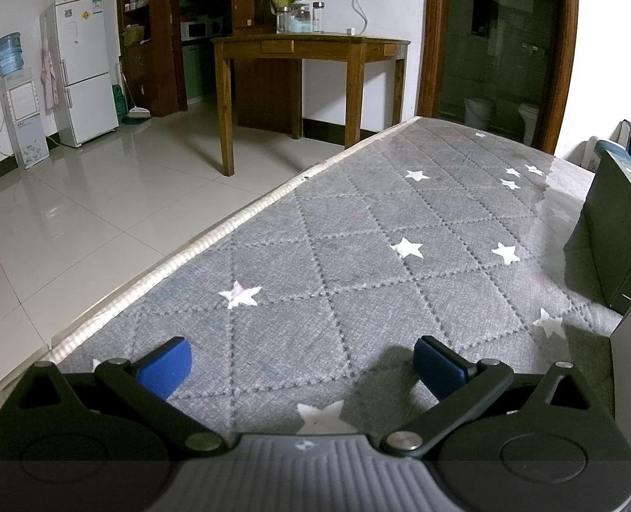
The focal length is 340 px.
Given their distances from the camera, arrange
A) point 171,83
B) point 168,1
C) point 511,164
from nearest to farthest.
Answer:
1. point 511,164
2. point 168,1
3. point 171,83

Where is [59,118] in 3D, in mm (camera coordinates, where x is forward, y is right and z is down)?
(2391, -2367, -1306)

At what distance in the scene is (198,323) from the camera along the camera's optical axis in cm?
16.9

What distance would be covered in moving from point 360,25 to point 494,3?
2.047 metres

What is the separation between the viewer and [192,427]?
66mm

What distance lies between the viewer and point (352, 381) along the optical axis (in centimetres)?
14.4

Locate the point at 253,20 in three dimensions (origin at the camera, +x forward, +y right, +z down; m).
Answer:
(2.178, -0.454, -1.805)

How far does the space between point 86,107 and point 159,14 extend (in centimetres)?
110.0

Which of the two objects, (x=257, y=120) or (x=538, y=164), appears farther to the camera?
(x=257, y=120)

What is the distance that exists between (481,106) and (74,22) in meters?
3.728

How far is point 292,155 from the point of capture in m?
2.056

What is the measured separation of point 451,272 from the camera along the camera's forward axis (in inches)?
8.12

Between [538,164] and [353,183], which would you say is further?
[538,164]

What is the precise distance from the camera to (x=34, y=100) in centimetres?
212.4

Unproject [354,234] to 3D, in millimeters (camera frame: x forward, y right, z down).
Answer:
(237, 26, -15)

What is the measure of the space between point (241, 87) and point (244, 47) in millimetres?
1154

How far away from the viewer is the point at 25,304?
3.266 feet

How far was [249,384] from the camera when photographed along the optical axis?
0.142 m

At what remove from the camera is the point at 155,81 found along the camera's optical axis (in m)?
2.805

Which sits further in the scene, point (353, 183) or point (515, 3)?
point (515, 3)

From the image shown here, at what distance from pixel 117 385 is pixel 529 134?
9.944 ft

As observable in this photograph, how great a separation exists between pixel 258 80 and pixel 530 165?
232.8 centimetres

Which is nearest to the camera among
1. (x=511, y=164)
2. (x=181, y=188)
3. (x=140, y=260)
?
(x=511, y=164)
